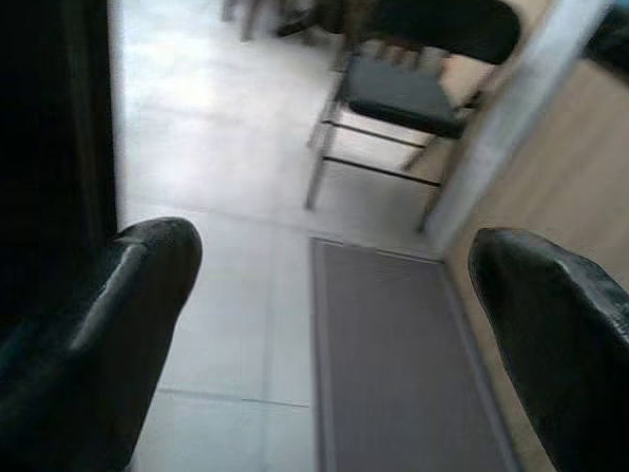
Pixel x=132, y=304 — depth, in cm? about 6.8 cm
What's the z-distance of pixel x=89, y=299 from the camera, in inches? about 2.5 in
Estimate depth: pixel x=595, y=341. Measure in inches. about 2.5 in
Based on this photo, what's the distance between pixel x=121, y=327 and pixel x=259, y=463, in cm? about 88.0 cm
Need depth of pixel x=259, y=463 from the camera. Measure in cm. about 83.2 cm
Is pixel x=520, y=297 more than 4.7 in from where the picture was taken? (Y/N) N
